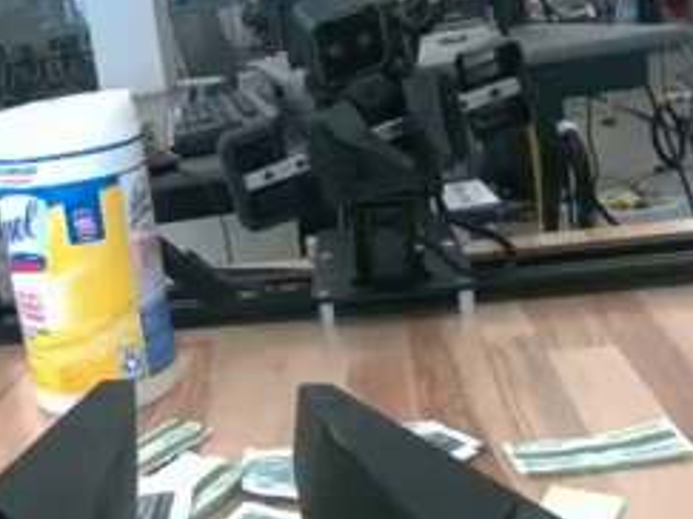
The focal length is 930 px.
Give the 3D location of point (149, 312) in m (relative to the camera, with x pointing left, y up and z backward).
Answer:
(0.127, -0.034, -0.593)

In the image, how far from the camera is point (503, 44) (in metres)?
0.598

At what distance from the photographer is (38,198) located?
0.544 m

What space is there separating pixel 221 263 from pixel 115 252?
0.882 ft

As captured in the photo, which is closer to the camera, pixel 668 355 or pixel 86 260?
pixel 86 260

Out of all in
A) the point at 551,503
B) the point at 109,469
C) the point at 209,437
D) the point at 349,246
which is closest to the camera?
the point at 109,469

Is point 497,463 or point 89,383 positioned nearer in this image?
point 497,463

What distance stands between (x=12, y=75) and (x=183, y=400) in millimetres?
4717

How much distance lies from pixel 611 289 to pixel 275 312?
244mm

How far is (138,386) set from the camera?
591mm

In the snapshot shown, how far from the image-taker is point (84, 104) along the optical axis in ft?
1.810

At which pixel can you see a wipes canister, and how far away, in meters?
(84, 243), 0.555 meters

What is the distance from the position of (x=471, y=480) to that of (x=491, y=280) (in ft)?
2.136

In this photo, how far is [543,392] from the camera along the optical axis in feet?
1.897

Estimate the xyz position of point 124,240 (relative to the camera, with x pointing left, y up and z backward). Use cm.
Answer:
(13.8, 1.2, -56.8)

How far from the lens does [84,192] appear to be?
54.8 cm

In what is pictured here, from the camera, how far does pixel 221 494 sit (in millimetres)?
482

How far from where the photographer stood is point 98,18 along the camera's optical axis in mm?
5096
